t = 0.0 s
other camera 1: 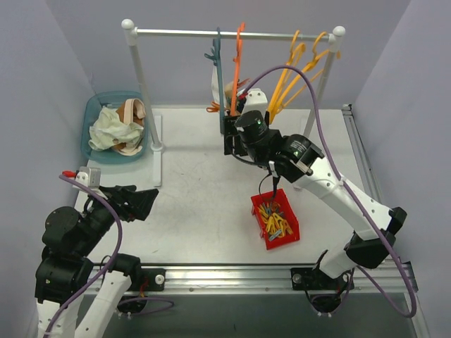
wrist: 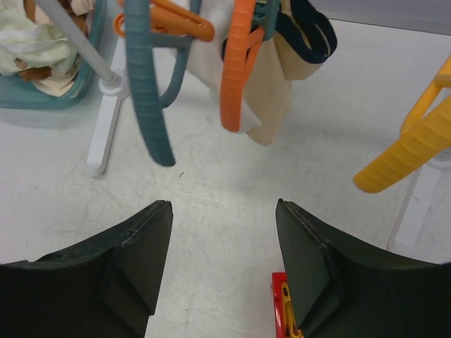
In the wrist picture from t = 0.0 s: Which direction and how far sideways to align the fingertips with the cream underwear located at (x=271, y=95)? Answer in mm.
51 millimeters to the right.
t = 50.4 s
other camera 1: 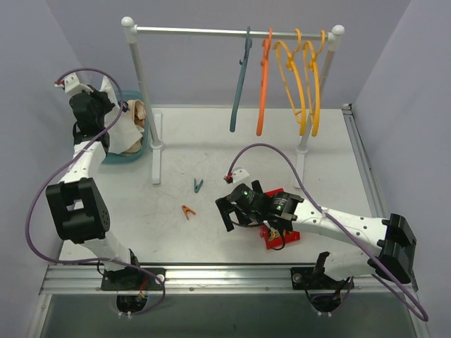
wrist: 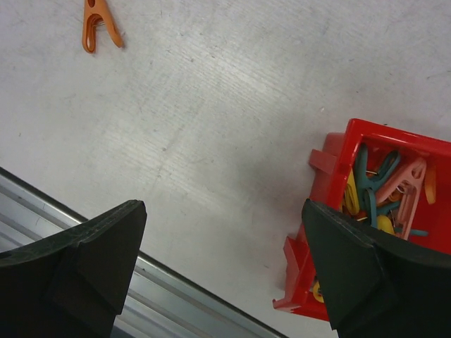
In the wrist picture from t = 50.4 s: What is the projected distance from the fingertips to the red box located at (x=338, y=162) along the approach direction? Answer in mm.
About 42 millimeters.
